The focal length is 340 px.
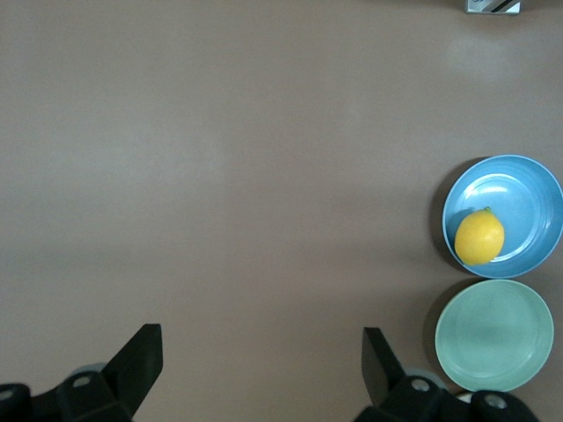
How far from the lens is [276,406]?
1.915 ft

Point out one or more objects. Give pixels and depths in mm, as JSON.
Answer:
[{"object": "lemon", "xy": [480, 238], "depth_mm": 499}, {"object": "blue plate", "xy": [502, 216], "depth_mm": 553}, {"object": "green plate", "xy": [495, 334], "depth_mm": 571}]

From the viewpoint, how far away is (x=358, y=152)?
53.9 centimetres

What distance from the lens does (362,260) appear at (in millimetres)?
559

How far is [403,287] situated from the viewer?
567 millimetres

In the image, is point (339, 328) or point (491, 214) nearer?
point (491, 214)

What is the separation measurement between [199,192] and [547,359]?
0.657 meters

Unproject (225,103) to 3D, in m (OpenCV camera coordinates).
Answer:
(-0.090, -0.172, 0.524)

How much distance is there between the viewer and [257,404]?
58.2cm

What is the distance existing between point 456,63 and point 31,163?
0.681m

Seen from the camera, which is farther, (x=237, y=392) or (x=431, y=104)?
(x=237, y=392)

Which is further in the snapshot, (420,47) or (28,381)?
(28,381)

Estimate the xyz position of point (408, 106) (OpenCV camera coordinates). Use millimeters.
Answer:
(195, -170, 533)

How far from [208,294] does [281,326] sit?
0.133 m

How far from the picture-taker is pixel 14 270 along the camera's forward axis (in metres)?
0.543

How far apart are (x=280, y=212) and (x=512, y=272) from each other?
387mm

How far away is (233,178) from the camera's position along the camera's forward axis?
0.538m

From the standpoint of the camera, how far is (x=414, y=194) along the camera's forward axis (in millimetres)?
550
